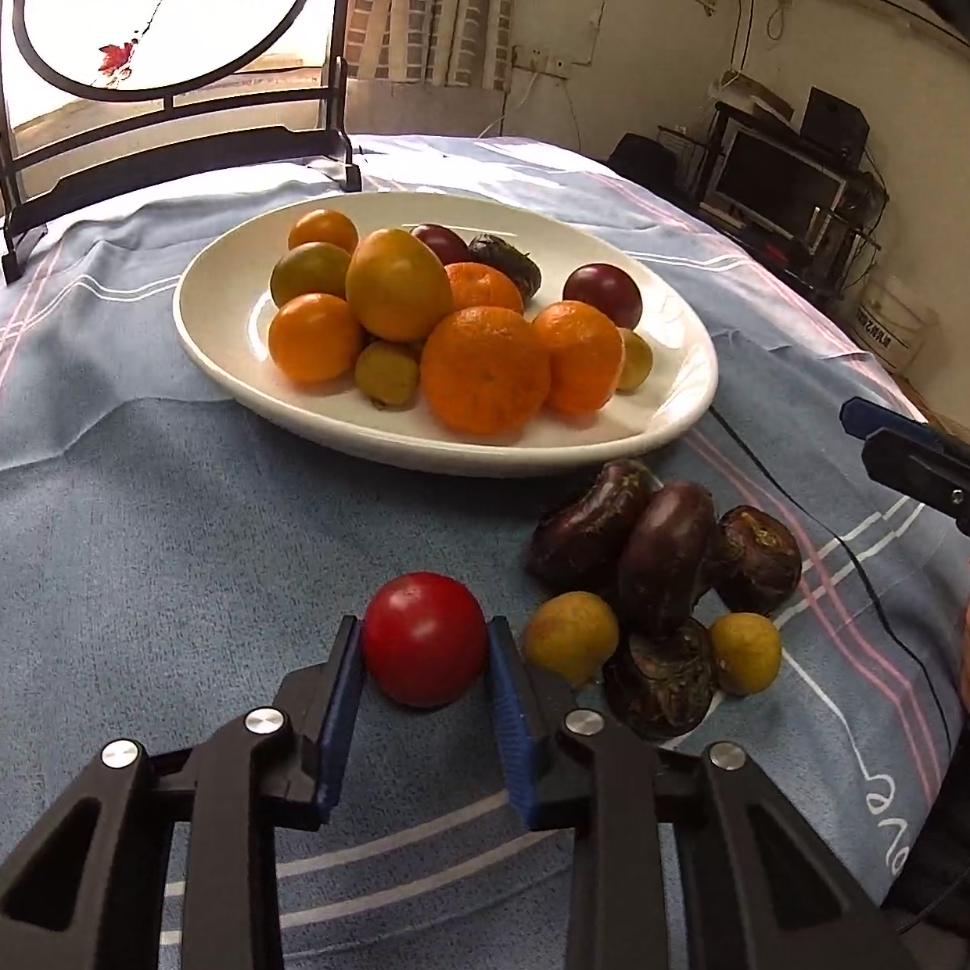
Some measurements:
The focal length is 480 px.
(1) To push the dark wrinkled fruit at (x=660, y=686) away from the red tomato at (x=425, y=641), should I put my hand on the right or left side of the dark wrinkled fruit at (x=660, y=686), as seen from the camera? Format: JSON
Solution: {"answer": "left"}
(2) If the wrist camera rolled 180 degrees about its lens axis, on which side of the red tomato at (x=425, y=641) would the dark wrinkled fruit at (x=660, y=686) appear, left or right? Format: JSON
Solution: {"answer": "left"}
